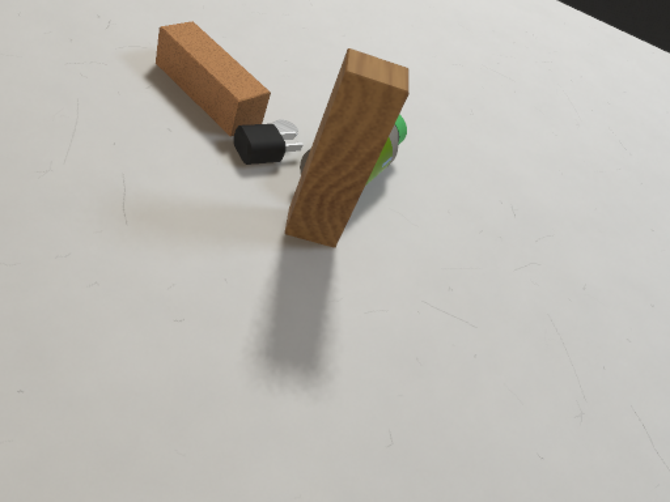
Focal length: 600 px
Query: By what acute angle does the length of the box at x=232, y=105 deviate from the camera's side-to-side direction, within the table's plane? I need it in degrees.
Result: 45°
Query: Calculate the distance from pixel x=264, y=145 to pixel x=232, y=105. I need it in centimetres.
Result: 3.8 cm
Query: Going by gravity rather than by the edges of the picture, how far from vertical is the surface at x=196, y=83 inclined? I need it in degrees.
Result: 0°
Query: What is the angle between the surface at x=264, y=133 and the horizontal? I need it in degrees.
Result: 0°
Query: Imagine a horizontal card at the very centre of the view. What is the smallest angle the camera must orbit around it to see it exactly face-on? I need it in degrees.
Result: 45°
